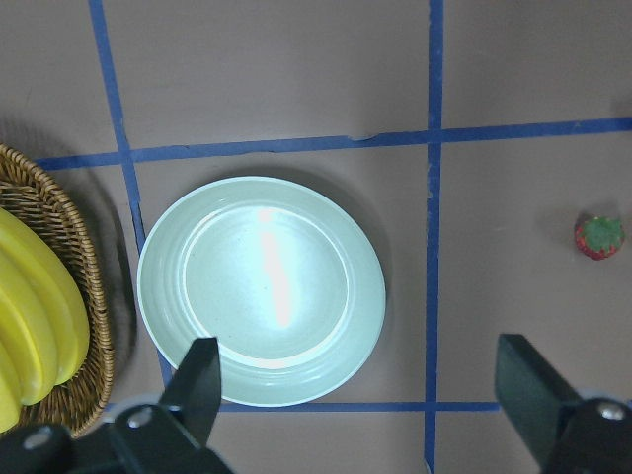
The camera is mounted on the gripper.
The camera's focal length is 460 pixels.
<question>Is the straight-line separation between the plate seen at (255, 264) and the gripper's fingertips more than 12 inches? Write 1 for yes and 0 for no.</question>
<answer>0</answer>
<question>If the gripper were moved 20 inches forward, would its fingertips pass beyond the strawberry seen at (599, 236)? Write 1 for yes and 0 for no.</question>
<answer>1</answer>
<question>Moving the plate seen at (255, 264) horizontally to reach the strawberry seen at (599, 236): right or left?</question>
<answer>right</answer>
